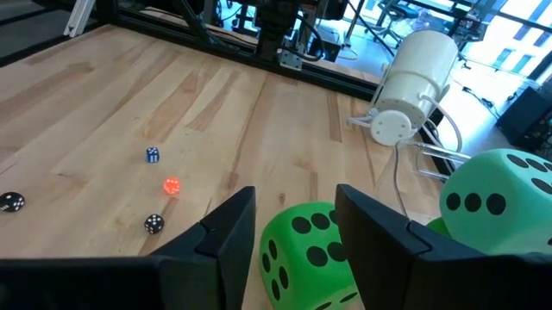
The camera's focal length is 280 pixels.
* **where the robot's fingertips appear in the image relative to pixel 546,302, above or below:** Above
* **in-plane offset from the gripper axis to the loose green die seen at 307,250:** Right 15 mm / down 90 mm
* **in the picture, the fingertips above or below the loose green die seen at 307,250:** Above
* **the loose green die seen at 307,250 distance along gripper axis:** 82 mm
